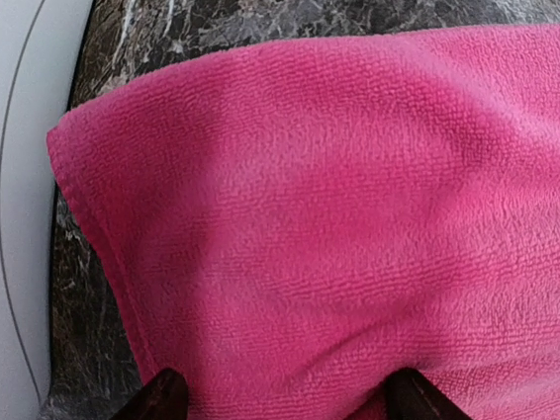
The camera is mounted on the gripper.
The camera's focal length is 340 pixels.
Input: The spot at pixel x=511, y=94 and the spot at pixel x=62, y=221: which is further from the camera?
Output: spot at pixel x=62, y=221
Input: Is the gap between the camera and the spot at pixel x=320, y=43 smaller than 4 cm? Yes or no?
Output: No.
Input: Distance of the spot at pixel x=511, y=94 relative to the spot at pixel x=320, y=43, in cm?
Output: 5.1
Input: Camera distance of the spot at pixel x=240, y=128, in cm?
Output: 8.3
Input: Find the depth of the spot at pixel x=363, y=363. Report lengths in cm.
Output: 8.2
